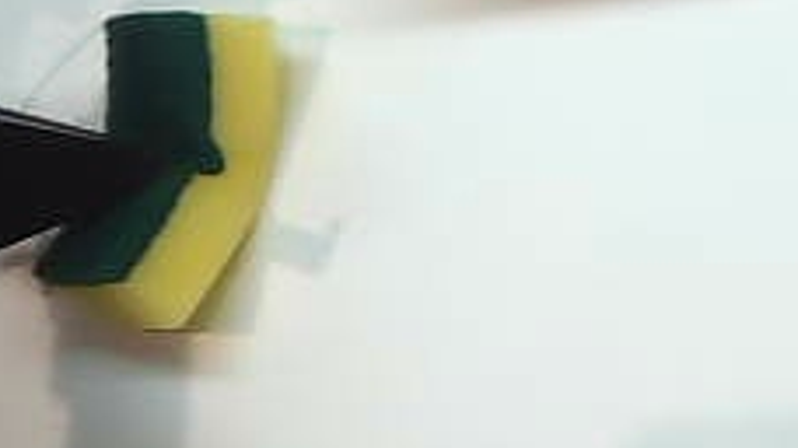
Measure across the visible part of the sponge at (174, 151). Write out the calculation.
True span ≈ 10.2 cm
Edge pixels: (126, 320), (214, 14)
Apparent span = √((214 - 126)² + (320 - 14)²) = 318 px
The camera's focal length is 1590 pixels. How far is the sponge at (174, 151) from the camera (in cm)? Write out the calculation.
Depth = focal length · true span / apparent span = 1590 · 10.2 / 318 = 51.0 cm
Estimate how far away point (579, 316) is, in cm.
42.2
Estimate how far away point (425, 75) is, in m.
0.473
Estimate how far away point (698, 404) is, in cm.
39.4
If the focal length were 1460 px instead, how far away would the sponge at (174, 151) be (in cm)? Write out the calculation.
Depth = focal length · true span / apparent span = 1460 · 10.2 / 318 = 46.8 cm
